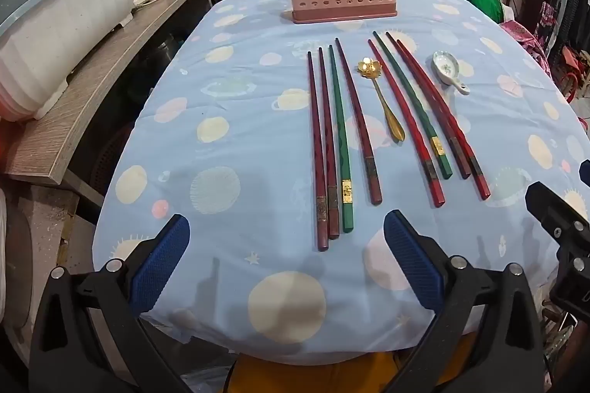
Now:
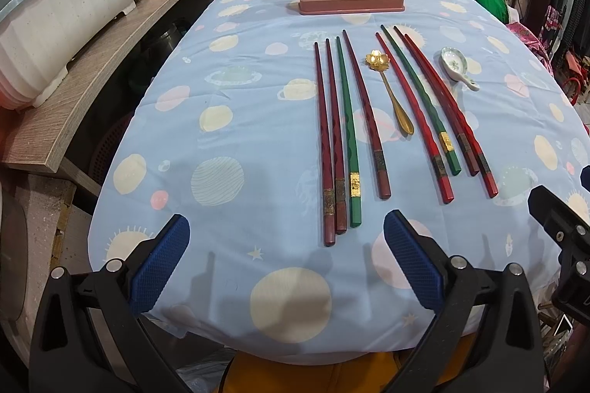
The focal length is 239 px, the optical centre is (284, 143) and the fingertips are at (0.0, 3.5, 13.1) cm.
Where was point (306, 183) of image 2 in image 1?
[300, 190]
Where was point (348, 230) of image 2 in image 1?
[341, 235]
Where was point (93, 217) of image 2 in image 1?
[96, 227]
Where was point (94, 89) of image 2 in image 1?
[95, 102]
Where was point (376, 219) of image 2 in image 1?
[368, 224]
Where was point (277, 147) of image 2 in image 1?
[271, 156]
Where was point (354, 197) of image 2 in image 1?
[346, 203]
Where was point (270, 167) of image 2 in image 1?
[265, 175]
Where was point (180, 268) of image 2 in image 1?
[180, 269]
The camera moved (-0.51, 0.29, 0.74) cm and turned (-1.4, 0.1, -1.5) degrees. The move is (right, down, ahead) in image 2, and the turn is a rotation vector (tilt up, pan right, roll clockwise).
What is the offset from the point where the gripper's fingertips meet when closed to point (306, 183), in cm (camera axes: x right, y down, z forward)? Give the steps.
Match in image 1: (300, 190)
Lens distortion: small
Corrected for the turn = (300, 190) rotated by (1.4, -0.1, 1.5) degrees = (298, 184)
Disparity in x = 298 - 306 = -8 px, too small to triangulate
Depth by eye ~ 17.5 cm
Right of the camera = (x - centre x) * depth / focal length = (306 - 284) * 17.5 / 239 = 1.6 cm
Down from the camera = (y - centre y) * depth / focal length = (183 - 143) * 17.5 / 239 = 2.9 cm
From the fingertips = (right, down, depth) - fingertips = (1.6, 2.9, 17.5) - (0.0, 3.5, 13.1) = (1.6, -0.6, 4.4) cm
Between the fingers? no
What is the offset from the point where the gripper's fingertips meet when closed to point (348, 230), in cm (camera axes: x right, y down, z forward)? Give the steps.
Match in image 1: (341, 235)
Lens distortion: too large to triangulate
Depth by eye ~ 14.9 cm
Right of the camera ~ 4.3 cm
Down from the camera ~ 5.8 cm
From the fingertips = (right, down, depth) - fingertips = (4.3, 5.8, 14.9) - (0.0, 3.5, 13.1) = (4.3, 2.3, 1.8) cm
Between the fingers? no
